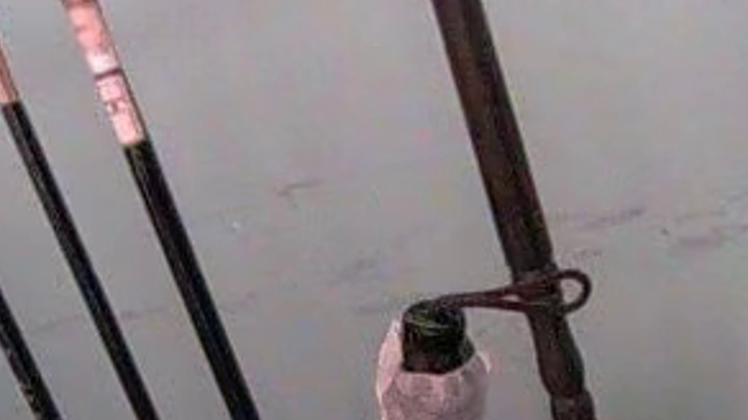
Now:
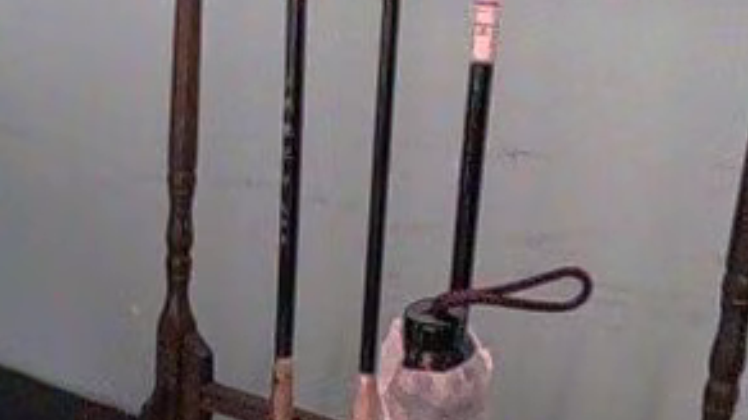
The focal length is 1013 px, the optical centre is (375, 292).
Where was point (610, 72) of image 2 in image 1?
[343, 65]
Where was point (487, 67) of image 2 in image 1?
[143, 146]
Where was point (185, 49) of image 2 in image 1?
out of view
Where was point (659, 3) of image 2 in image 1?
out of view
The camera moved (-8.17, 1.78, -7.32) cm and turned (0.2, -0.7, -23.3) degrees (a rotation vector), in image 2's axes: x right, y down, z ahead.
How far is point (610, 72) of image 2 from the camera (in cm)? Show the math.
In image 1: (343, 65)
Lens distortion: small
With the camera's turn undone = (343, 65) rotated by (-0.2, 0.7, 23.3) degrees = (447, 77)
Disparity in x = 447 - 610 = -163 px
Pixels from centre = 447 - 375 = 72 px
Depth = (focal length * move right - pixels from centre * move ahead) / disparity = (1013 * (-8.17) - 72 * (-7.32)) / (-163) = (-8276.21 - (-527.04)) / (-163) = -7749.17 / (-163) = 47.5 cm
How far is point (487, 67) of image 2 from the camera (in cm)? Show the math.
In image 1: (143, 146)
Lens distortion: small
With the camera's turn undone = (143, 146) rotated by (-0.2, 0.7, 23.3) degrees = (231, 73)
Disparity in x = 231 - 487 = -256 px
Pixels from centre = 231 - 375 = -144 px
Depth = (focal length * move right - pixels from centre * move ahead) / disparity = (1013 * (-8.17) - (-144) * (-7.32)) / (-256) = (-8276.21 - 1054.08) / (-256) = -9330.29 / (-256) = 36.4 cm
